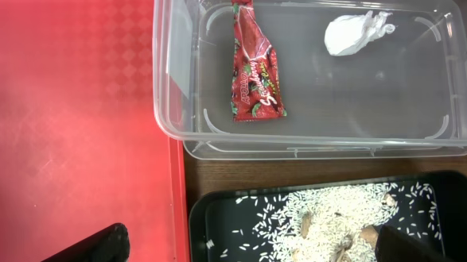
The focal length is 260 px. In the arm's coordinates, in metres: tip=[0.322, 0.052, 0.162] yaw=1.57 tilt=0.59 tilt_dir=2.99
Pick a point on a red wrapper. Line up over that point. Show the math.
Red wrapper: at (254, 71)
Where the gripper would land: (236, 201)
Offset right in the picture ≈ 0.017 m
Offset up in the picture ≈ 0.133 m
Picture right, in the arm's axes = (cos(yaw), sin(yaw)) = (cos(1.57), sin(1.57)) = (0.001, 1.000)
Picture up, in the arm's axes = (-sin(yaw), cos(yaw)) = (-1.000, 0.001)
Move = offset right × picture right + offset up × picture up = 0.017 × (0.001, 1.000) + 0.133 × (-1.000, 0.001) = (-0.133, 0.017) m
Target = tip + move = (0.322, 0.052) + (-0.133, 0.017) = (0.189, 0.069) m
Length of the move = √((-0.133)² + 0.017²) = 0.134 m
Lined up before the move (within 0.02 m)? 0.134 ≥ 0.02, so no
